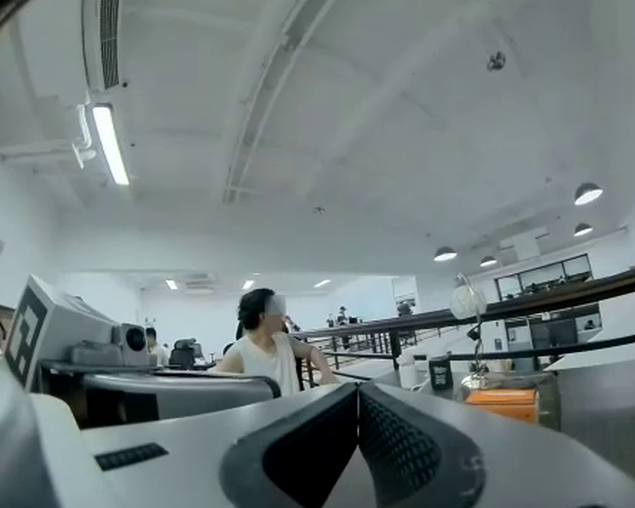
From the camera, how far is the holder at pixel (x=506, y=402)? No need to be exact.
=> about 0.3 m
From the camera, how far is the surface at (x=352, y=262)? No need to be exact.
=> about 4.7 m
From the camera, how far is the surface at (x=547, y=172)? No need to be exact.
=> about 2.7 m
From the camera, how far is the surface at (x=199, y=262)? No need to be exact.
=> about 4.0 m
From the camera, how far is the surface at (x=431, y=138)? No need to be exact.
=> about 2.8 m
From the camera, how far is the surface at (x=316, y=268)? No need to be exact.
=> about 4.5 m
what's the real distance the surface at (x=518, y=133) to the holder at pixel (x=506, y=402)
No need to be exact.
=> about 4.1 m
